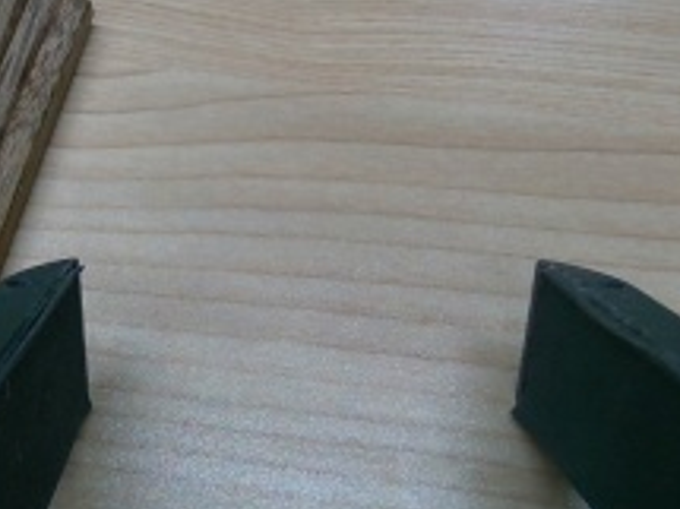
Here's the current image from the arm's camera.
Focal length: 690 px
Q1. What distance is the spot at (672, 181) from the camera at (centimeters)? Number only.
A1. 13.7

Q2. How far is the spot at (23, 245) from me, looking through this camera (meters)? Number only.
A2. 0.114

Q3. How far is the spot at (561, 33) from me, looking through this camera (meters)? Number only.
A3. 0.155

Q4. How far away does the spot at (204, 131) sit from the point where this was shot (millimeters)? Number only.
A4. 131

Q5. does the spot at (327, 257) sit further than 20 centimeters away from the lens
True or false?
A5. false

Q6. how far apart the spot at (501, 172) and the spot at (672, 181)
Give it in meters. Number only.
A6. 0.032

